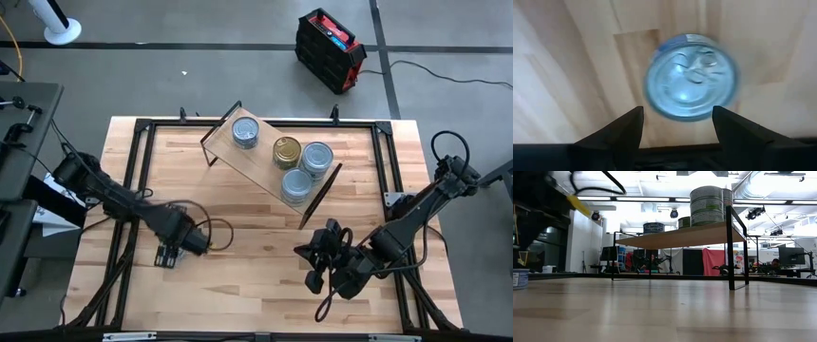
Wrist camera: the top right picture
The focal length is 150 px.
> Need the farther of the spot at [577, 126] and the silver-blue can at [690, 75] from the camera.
The spot at [577, 126].
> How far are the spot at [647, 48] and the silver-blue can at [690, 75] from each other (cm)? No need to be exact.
Approximately 5 cm.
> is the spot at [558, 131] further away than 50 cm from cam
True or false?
False.
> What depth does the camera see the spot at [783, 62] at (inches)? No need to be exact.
Approximately 6 in.
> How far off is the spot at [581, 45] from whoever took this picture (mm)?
Approximately 152 mm.
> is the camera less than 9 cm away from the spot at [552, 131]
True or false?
False.
